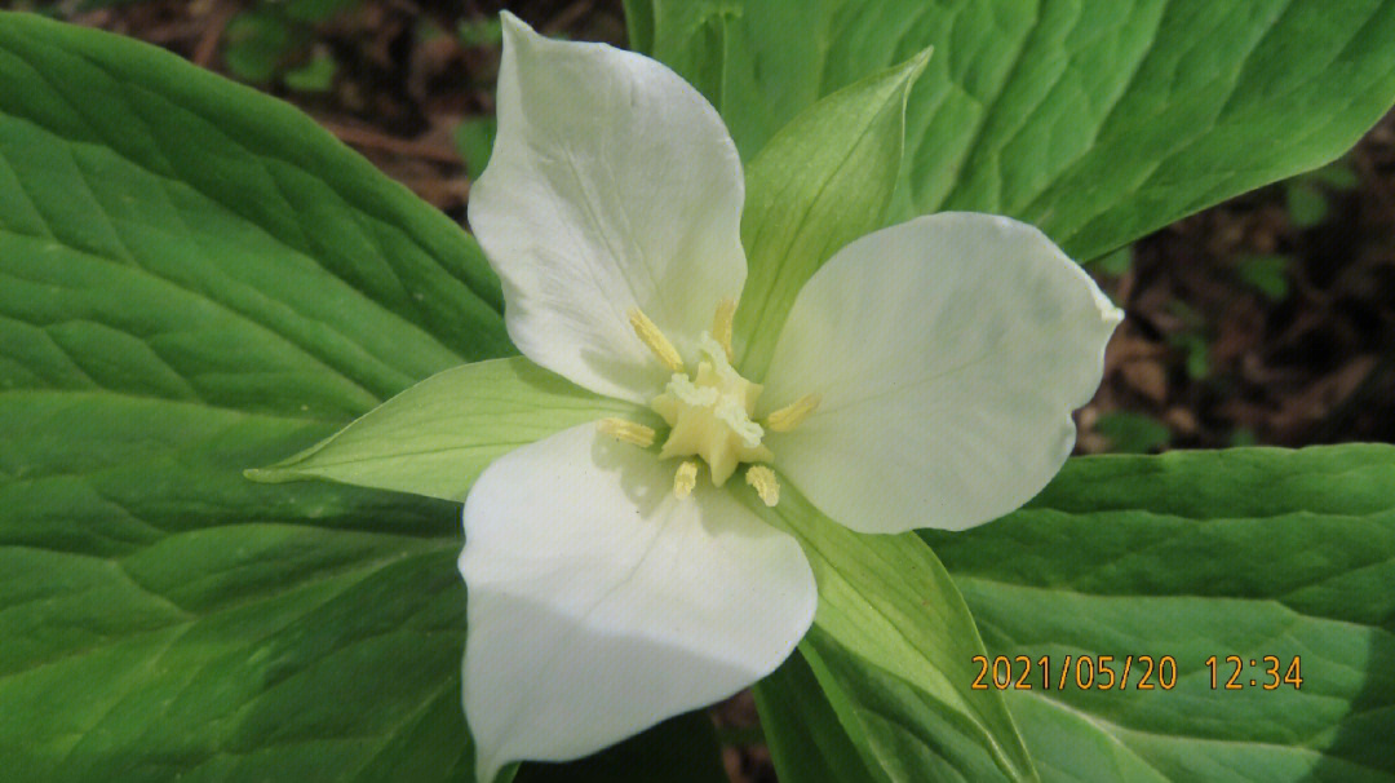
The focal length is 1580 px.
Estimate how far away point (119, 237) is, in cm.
22.8
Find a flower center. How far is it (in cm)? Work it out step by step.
Location: (709, 411)
Edge pixels: (630, 313), (779, 498)
Apparent size = sqrt((779 - 630)**2 + (498 - 313)**2) = 238 px
Physical size ~ 2.9 cm
Depth = focal length * physical size / apparent size = 1580 * 2.9 / 238 = 19.3 cm
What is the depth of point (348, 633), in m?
0.229
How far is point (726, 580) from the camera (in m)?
0.185
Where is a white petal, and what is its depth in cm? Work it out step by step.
Location: (606, 208)
Edge pixels: (580, 44), (637, 401)
Apparent size = sqrt((637 - 580)**2 + (401 - 44)**2) = 362 px
Physical size ~ 4.3 cm
Depth = focal length * physical size / apparent size = 1580 * 4.3 / 362 = 18.8 cm
